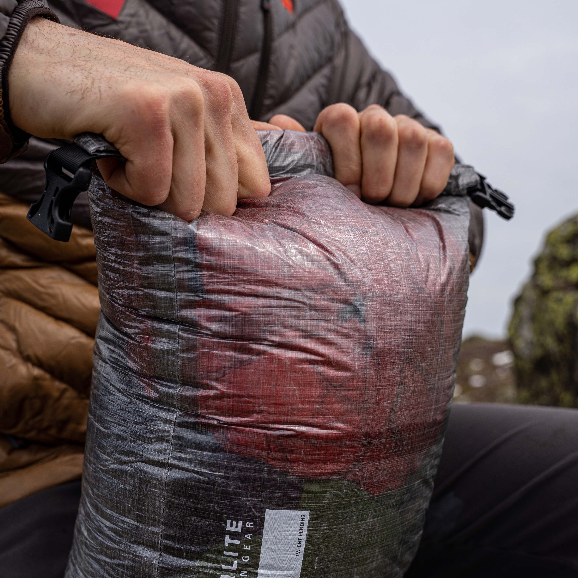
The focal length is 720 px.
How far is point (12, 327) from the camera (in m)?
0.575
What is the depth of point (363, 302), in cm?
43.5
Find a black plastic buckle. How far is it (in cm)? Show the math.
Position in the image: (58, 199)
Endpoints: (47, 234), (58, 149)
Size in the image = √((58 - 47)² + (234 - 149)²) = 86 px
True size ≈ 4.8 cm
Depth = focal length · true size / size in the image = 720 · 4.8 / 86 = 40.2 cm
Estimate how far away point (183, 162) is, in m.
0.415
